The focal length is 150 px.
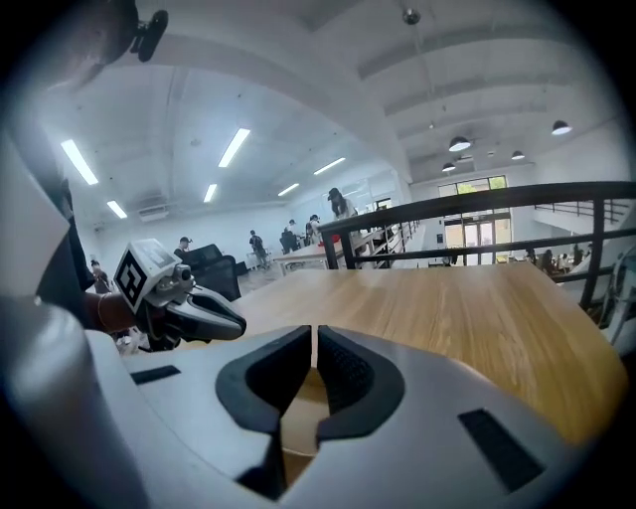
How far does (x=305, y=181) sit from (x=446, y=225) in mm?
6733

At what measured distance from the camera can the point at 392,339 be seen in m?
0.27

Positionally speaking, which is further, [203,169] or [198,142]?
[203,169]

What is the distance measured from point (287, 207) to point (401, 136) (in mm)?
5377

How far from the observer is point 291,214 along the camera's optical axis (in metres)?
6.91

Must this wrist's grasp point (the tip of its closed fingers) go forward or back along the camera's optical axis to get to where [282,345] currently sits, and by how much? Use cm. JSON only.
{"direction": "back", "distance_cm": 3.1}

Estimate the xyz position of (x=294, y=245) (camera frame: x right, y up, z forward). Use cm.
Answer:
(-61.8, 21.0, 446.9)

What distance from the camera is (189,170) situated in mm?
3155

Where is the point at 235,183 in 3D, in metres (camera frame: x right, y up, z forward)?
(-2.927, 2.509, 4.835)

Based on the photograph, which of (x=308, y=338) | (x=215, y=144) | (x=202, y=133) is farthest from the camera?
(x=215, y=144)

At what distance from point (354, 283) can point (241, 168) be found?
5.17 metres

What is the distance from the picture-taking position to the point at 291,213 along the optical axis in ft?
22.66

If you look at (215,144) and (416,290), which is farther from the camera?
(215,144)

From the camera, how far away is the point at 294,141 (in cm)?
369.0

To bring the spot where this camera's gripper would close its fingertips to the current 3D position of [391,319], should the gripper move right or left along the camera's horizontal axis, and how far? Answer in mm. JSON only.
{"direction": "right", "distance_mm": 192}

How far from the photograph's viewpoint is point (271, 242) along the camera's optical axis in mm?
6323

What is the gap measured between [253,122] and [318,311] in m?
3.95

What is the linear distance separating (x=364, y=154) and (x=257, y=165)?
3.58 meters

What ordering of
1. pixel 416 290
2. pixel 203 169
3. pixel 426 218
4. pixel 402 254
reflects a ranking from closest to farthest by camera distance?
pixel 416 290, pixel 426 218, pixel 402 254, pixel 203 169

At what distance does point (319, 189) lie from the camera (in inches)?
247.57

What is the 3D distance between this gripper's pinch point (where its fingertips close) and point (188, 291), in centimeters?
20.3

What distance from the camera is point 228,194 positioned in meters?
5.31

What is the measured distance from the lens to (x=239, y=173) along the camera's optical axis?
14.354 feet

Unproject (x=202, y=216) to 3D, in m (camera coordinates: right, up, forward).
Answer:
(-4.221, 1.340, 4.770)

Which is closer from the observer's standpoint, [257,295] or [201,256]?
[257,295]

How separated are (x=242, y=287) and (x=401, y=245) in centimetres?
414.7

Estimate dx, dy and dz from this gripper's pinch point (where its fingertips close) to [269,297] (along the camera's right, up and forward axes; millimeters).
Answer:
(-206, -161, 566)
